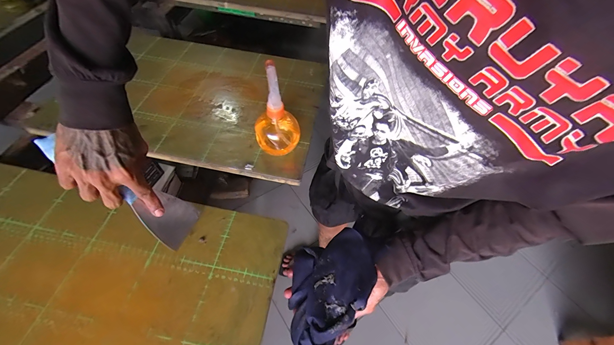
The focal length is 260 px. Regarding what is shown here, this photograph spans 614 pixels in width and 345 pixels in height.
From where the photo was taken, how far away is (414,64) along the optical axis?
0.257m

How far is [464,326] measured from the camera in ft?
3.793

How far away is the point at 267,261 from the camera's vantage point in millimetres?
426

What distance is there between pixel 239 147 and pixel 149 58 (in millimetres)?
383

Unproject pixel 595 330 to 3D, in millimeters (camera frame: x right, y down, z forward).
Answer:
(1320, 721, 1208)

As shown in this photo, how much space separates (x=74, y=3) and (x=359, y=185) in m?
0.424

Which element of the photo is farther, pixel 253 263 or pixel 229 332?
pixel 253 263

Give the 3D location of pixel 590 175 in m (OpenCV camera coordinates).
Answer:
(0.243, 0.002, 0.226)

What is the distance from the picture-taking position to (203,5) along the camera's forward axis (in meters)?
0.890

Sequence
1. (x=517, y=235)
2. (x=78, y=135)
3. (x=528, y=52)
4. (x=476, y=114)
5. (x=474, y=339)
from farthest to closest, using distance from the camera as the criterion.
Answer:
(x=474, y=339)
(x=517, y=235)
(x=78, y=135)
(x=476, y=114)
(x=528, y=52)

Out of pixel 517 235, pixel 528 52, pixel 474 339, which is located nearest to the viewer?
pixel 528 52

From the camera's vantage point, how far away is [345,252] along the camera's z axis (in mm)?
431

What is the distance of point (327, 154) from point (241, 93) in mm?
257

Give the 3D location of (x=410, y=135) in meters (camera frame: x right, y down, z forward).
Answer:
(0.133, -0.047, 0.338)

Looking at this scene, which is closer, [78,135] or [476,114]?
[476,114]

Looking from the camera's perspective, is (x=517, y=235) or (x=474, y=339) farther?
(x=474, y=339)

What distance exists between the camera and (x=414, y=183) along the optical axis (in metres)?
0.400

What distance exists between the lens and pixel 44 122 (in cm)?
54.8

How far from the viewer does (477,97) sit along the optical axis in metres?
0.235

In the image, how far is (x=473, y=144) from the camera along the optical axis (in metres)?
0.278

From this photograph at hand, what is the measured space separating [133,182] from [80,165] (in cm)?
5.6

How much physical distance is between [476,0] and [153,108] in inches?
24.28

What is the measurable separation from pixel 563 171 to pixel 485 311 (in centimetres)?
125.6
